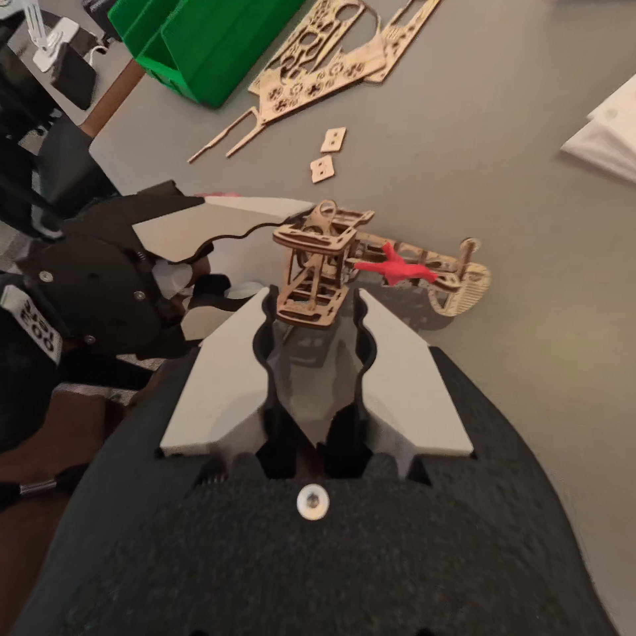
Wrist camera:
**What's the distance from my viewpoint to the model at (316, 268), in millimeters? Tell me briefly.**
From the viewpoint of this photo, the model at (316, 268) is 157 mm away.

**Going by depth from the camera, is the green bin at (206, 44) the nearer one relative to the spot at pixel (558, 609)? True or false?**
false

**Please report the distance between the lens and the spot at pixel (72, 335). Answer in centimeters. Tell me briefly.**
From where the picture was taken, the spot at pixel (72, 335) is about 15.6 cm away.

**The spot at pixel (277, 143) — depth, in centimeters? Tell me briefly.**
From the viewpoint of this photo, the spot at pixel (277, 143) is 34.3 cm away.

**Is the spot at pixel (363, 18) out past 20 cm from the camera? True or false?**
true

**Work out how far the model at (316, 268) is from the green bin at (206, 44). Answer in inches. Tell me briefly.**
The distance separating the model at (316, 268) and the green bin at (206, 44) is roughly 16.3 in.

